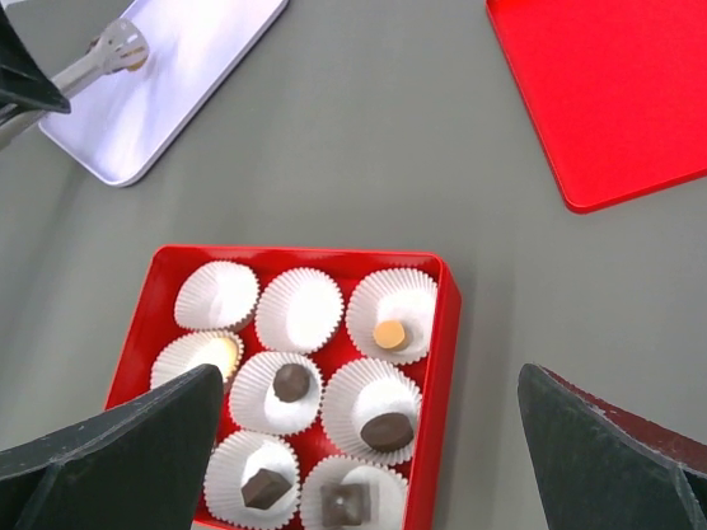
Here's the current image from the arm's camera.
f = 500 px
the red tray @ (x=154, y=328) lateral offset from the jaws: 18.5 cm left
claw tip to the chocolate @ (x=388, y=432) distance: 20.9 cm
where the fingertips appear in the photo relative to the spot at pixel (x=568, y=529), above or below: above
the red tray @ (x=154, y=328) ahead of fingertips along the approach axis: 17.2 cm
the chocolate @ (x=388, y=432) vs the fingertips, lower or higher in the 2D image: lower
